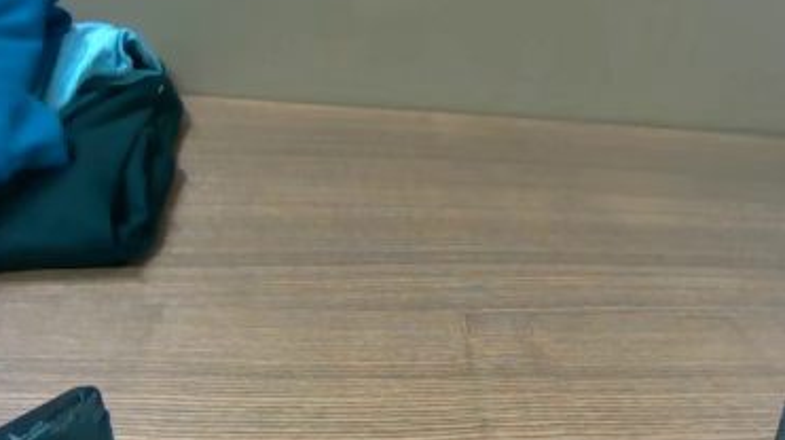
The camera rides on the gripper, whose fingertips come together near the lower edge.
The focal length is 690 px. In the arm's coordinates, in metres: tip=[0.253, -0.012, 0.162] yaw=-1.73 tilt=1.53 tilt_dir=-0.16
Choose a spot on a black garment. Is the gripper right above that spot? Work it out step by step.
Black garment: pixel (70, 216)
Going straight down, the gripper lands: below the picture
Gap right in the picture ≈ -0.185 m
Gap up in the picture ≈ 0.244 m
Picture right, in the arm's axes = (cos(yaw), sin(yaw)) = (cos(-1.73), sin(-1.73)) = (-0.159, -0.987)
Picture up, in the arm's axes = (-sin(yaw), cos(yaw)) = (0.987, -0.159)
Move = gap right · picture right + gap up · picture up = -0.185 · (-0.159, -0.987) + 0.244 · (0.987, -0.159) = (0.270, 0.144) m
Target = tip + move = (0.253, -0.012) + (0.270, 0.144) = (0.523, 0.132) m
Length of the move = √(0.270² + 0.144²) = 0.306 m
Lined up (within 0.02 m)? 0.306 ≥ 0.02, so no
